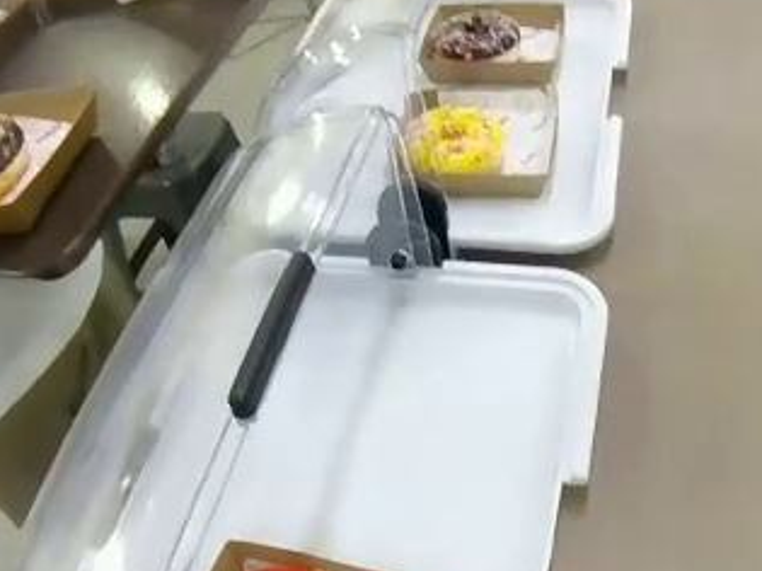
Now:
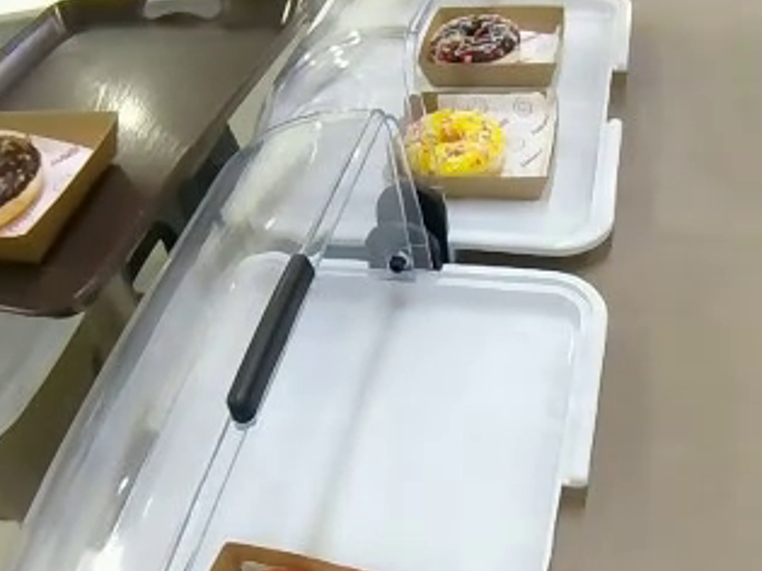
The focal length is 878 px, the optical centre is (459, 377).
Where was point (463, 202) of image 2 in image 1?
[463, 199]
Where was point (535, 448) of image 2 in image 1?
[536, 446]
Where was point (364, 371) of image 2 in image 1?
[365, 369]
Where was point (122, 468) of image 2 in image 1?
[124, 466]
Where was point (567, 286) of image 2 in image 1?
[567, 283]
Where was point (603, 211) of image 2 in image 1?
[604, 208]
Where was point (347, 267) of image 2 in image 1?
[347, 264]
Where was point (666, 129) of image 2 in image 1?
[667, 127]
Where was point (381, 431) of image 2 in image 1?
[382, 429]
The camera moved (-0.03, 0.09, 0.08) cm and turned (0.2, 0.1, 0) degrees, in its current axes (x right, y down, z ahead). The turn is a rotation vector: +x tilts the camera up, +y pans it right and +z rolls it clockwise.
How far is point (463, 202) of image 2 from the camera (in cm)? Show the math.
Match in image 1: (463, 199)
Lens distortion: small
Without the rotation = (463, 199) rotated by (-0.2, -0.1, 0) degrees = (461, 202)
Disparity in x = 461 - 463 = -2 px, too small to triangulate
Estimated depth ≈ 72.2 cm
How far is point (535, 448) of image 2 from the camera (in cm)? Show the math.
Match in image 1: (536, 446)
Lens distortion: small
Without the rotation = (536, 446) rotated by (-0.2, -0.1, 0) degrees = (534, 449)
Disparity in x = 534 - 535 = -1 px, too small to triangulate
Estimated depth ≈ 56.3 cm
